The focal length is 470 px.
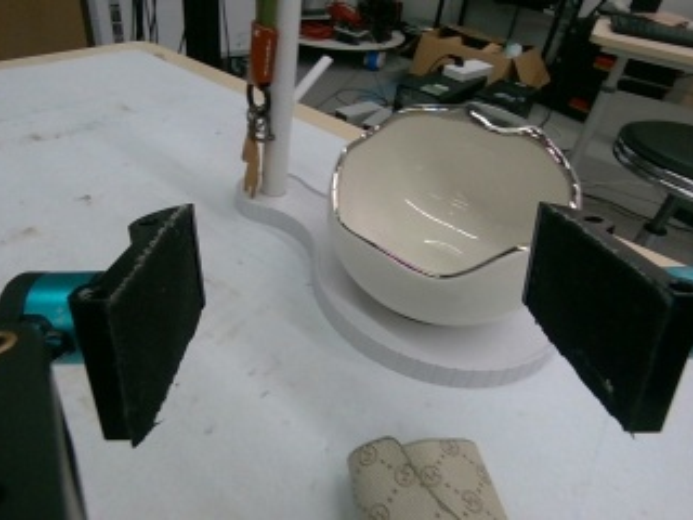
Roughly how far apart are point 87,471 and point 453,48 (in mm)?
2616

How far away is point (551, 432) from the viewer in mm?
243

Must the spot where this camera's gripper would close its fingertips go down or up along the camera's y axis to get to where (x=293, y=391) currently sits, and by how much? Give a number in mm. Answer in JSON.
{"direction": "down", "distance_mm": 60}

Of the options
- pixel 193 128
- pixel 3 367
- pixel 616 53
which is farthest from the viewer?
pixel 616 53

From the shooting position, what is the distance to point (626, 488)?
223 millimetres

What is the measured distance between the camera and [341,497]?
200 mm

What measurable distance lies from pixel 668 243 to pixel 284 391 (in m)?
1.838

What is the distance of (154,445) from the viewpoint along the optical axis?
0.674 ft

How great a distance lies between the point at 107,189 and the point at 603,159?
2233mm

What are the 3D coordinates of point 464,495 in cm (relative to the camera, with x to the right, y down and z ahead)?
(4.6, 9.2, 18.5)

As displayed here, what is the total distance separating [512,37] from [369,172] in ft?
10.383

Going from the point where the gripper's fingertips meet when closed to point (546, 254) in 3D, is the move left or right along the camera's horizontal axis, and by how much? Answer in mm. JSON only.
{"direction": "right", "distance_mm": 40}

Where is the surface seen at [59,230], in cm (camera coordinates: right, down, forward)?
(-19.7, -2.0, 31.3)

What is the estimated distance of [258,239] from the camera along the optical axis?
13.18 inches

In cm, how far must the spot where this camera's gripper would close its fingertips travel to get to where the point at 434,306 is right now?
12.8

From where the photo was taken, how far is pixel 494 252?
30.5 cm

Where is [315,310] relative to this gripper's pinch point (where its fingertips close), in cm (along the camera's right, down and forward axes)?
(-2.3, 2.4, 17.3)

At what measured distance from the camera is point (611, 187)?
195.7cm

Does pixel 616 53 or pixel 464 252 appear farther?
pixel 616 53

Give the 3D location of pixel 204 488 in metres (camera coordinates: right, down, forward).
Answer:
(-0.060, 0.096, 0.194)

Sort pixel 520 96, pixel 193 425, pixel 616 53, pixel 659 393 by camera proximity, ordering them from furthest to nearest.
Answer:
pixel 520 96, pixel 616 53, pixel 193 425, pixel 659 393

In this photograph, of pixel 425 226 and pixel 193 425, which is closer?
pixel 193 425

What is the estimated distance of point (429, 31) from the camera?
8.499ft

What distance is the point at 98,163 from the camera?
0.388m

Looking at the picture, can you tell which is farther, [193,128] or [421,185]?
[193,128]

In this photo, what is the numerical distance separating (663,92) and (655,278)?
2.502 meters

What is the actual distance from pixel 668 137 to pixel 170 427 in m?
1.079
